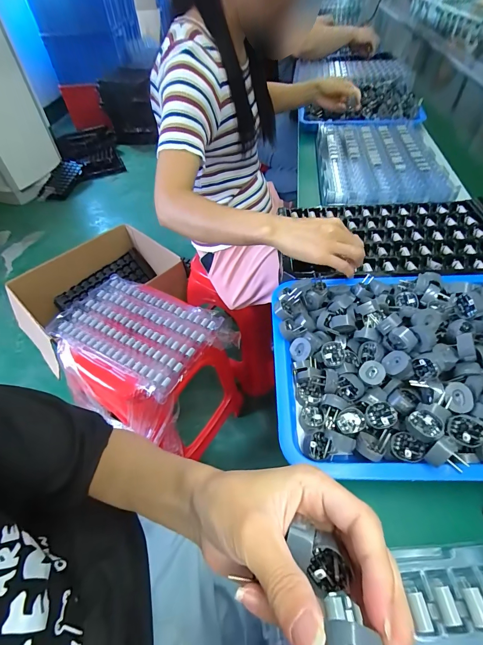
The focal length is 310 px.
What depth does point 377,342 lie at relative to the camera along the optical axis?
1.194ft

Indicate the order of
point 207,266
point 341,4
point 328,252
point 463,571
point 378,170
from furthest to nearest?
point 341,4, point 207,266, point 378,170, point 328,252, point 463,571

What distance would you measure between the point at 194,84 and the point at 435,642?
0.742 meters

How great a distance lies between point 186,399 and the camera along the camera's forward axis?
4.058ft

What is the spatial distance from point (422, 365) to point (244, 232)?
280 millimetres

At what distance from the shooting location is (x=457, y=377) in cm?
32.4

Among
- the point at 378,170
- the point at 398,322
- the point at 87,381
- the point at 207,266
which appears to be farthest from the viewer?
the point at 207,266

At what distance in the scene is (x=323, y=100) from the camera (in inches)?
32.08

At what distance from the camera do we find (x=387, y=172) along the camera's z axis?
0.635 m

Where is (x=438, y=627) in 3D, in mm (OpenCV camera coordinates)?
(136, 210, 216)

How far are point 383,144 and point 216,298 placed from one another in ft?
1.914

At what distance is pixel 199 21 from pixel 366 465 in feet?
2.632

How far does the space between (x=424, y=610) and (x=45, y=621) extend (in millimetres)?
286

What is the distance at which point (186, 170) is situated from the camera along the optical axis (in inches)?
20.45

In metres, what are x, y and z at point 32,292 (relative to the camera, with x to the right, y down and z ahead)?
(-0.836, -0.118, 1.252)

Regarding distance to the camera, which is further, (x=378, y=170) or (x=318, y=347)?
(x=378, y=170)

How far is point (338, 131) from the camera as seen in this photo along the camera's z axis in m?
0.790

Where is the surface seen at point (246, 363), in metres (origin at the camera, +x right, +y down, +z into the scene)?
(0.016, 0.146, 1.116)

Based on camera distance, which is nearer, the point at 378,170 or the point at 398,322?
the point at 398,322

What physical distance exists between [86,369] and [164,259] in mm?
718

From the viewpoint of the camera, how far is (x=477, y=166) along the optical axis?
5.505 feet

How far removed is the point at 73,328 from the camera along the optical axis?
772 millimetres

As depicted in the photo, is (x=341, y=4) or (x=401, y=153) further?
(x=341, y=4)
